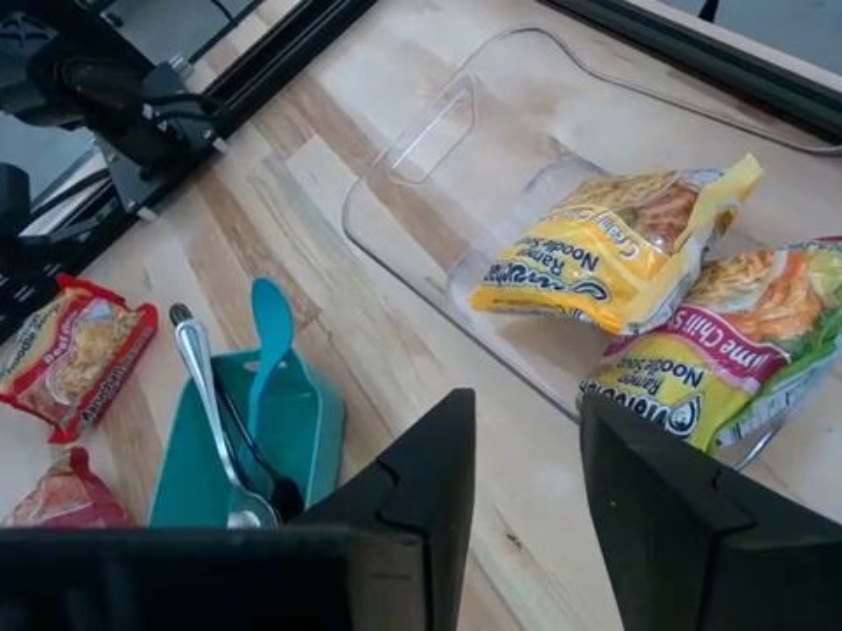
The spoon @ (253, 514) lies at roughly 37.1 cm from the camera.
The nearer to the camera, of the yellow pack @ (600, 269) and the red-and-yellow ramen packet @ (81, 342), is the yellow pack.
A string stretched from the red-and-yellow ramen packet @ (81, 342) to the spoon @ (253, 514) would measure 25.1 cm.
